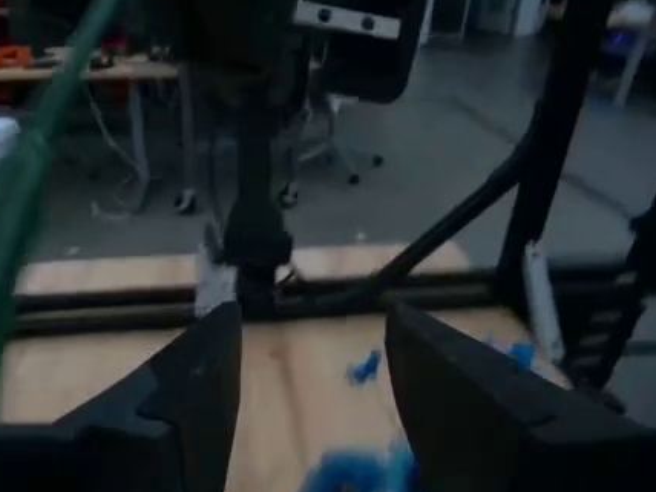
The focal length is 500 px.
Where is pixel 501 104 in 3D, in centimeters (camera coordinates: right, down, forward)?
(155.1, -127.2, 462.5)

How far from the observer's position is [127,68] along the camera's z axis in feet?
7.54

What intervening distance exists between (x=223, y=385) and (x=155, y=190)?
9.714 feet

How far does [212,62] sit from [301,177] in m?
2.91

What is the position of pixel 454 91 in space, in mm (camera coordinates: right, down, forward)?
(1205, -1496, 4914)

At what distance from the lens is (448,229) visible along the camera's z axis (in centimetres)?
66.0

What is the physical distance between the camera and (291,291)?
27.84 inches

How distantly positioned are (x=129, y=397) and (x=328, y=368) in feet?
1.85

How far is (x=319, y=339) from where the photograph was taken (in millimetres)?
655

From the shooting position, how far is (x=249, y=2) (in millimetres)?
198

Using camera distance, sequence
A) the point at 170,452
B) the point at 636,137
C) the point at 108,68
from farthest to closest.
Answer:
1. the point at 636,137
2. the point at 108,68
3. the point at 170,452

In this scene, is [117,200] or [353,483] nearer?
[353,483]

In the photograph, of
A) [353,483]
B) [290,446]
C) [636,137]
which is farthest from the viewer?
[636,137]

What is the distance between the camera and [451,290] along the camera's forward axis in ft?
2.43

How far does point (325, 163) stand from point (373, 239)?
97.1 cm

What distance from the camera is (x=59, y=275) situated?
0.72m

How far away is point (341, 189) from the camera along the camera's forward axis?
2981 mm

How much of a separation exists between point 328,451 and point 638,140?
4.27 m

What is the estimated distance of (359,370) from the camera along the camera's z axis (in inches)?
23.76

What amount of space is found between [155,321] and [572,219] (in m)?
2.64

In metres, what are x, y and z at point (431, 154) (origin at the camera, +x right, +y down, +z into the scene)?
(0.709, -0.641, 3.540)

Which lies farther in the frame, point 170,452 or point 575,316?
point 575,316

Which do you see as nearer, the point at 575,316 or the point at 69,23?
the point at 69,23
